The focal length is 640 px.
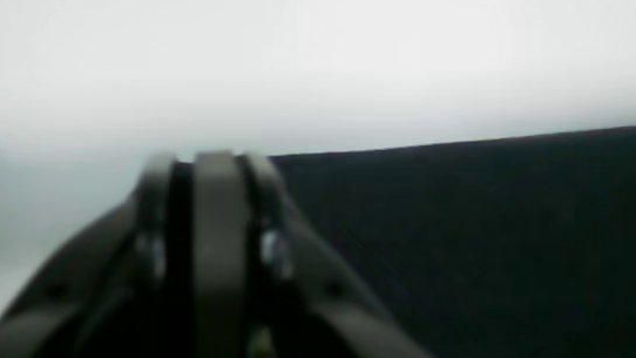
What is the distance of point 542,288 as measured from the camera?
0.226 metres

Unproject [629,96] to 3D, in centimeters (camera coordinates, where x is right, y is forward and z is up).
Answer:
(10.1, 23.5, 2.7)

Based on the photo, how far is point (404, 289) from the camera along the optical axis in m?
0.220

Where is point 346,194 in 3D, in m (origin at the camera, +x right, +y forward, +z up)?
(0.008, 0.222, -0.005)

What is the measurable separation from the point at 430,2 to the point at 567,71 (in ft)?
0.167

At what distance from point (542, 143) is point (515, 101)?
0.017 meters

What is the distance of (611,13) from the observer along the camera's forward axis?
0.780 ft

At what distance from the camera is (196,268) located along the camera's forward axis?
3.78 inches

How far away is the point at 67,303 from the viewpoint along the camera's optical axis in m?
0.078

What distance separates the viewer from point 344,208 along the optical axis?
0.725 ft

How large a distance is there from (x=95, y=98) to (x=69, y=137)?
1.7 cm

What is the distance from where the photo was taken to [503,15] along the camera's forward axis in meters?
0.234

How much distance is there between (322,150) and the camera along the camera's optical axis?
0.222 m

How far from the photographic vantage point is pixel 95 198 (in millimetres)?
208

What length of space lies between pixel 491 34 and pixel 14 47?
16.5 cm

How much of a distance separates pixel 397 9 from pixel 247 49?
53mm

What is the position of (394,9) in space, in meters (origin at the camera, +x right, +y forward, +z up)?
(0.025, 0.230, 0.058)

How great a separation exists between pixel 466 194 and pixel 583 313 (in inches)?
2.12
